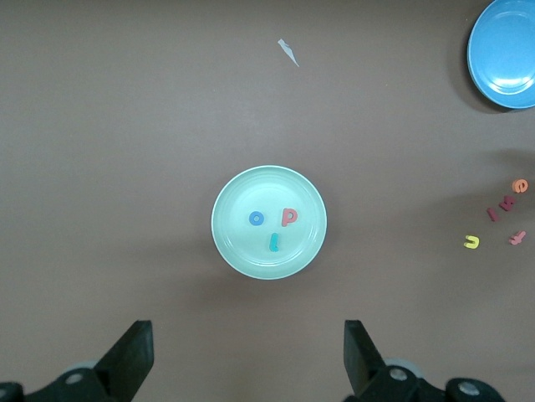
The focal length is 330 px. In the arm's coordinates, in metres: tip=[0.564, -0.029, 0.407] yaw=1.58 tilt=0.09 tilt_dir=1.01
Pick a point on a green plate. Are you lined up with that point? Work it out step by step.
Green plate: at (233, 250)
Where the gripper would land: (247, 209)
Offset right in the picture: about -0.026 m
Offset up in the picture: about -0.072 m
Picture right, in the arm's axes = (cos(yaw), sin(yaw)) = (cos(1.58), sin(1.58)) = (-0.009, 1.000)
Picture up, in the arm's axes = (-sin(yaw), cos(yaw)) = (-1.000, -0.009)
Move = offset right * picture right + offset up * picture up = -0.026 * (-0.009, 1.000) + (-0.072) * (-1.000, -0.009) = (0.072, -0.025) m
Goal = tip + move = (0.564, -0.029) + (0.072, -0.025) = (0.636, -0.054) m
Length of the move = sqrt(0.072^2 + (-0.025)^2) = 0.076 m
Lined up (within 0.02 m)? 0.076 >= 0.02, so no
